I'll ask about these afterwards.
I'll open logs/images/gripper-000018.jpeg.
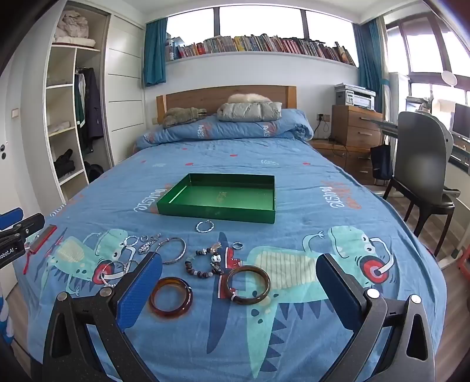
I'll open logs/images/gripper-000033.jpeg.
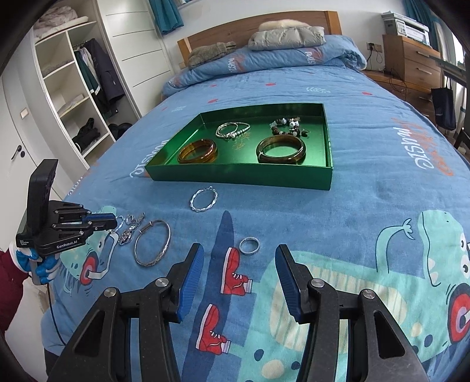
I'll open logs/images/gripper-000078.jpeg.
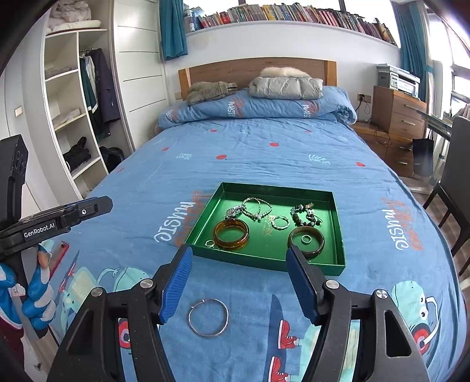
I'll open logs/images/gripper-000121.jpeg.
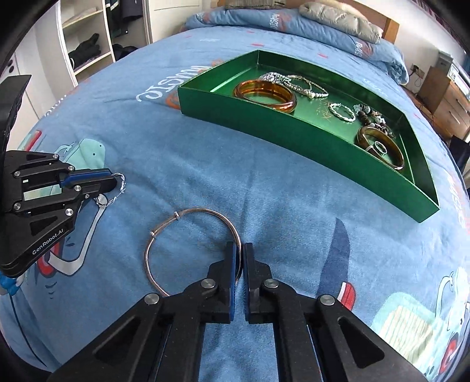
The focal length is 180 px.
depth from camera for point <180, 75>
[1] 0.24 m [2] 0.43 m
1
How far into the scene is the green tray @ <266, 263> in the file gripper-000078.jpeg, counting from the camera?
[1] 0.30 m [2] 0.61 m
1
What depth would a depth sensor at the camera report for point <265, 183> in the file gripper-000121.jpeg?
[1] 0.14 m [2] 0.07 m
1
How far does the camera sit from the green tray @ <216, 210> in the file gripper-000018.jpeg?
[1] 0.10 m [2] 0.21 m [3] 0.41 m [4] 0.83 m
3
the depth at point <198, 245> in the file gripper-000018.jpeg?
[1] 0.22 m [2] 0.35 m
2
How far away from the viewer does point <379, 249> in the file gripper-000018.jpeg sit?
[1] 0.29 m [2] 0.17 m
1
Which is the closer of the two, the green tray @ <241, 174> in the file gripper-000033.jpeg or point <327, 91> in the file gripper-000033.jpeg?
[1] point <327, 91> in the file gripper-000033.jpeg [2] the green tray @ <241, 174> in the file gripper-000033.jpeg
2
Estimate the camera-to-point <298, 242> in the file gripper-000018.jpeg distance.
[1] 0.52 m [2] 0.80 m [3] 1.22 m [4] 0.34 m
4
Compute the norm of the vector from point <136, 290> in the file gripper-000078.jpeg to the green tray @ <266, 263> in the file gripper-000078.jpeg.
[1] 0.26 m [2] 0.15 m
1
